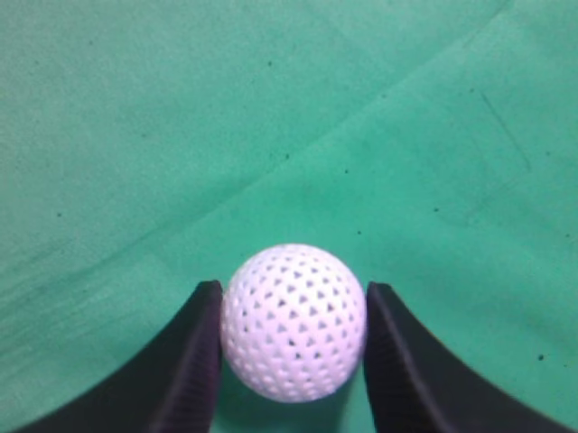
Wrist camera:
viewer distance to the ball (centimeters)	9.9
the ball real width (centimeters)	3.4
